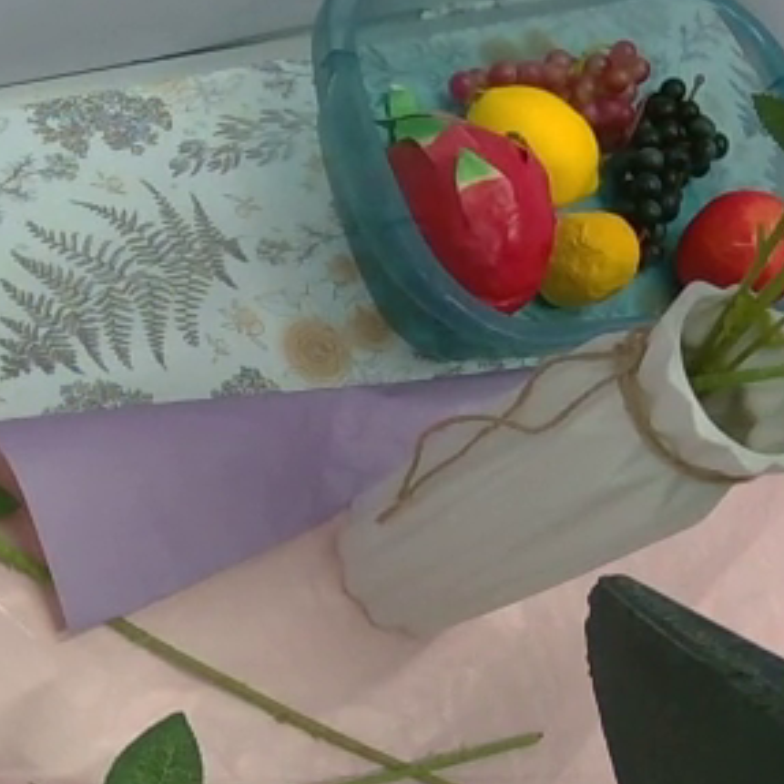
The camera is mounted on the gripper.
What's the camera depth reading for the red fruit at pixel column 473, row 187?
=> 54.6 cm
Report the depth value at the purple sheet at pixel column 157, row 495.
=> 49.1 cm
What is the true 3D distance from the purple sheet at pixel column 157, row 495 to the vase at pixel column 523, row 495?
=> 16.8 cm
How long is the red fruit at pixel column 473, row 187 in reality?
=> 10.8 cm
